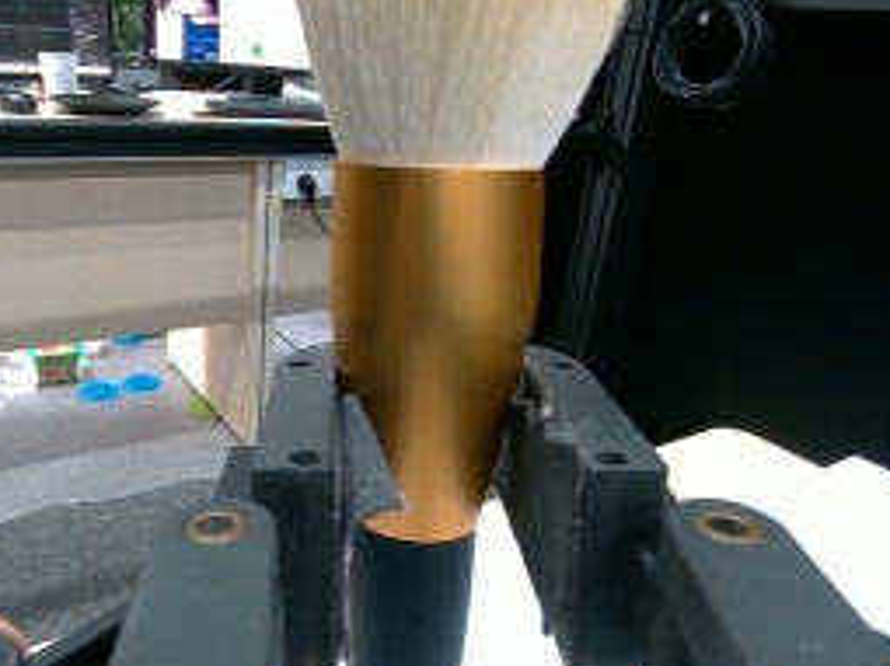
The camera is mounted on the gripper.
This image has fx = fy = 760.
1. Estimate how far the gold ferrule near (438,228) lies from the makeup brush near (458,26) in the physical scene.
22 millimetres
2. How far should the jaws open to grab the gold ferrule near (438,228)?
[1] 25 millimetres
[2] 108 millimetres
[3] 12 millimetres
[4] 52 millimetres
1
3. Tell me the distance between the camera and the gold ferrule near (438,228).
[1] 90 millimetres
[2] 129 millimetres
[3] 268 millimetres
[4] 186 millimetres
1
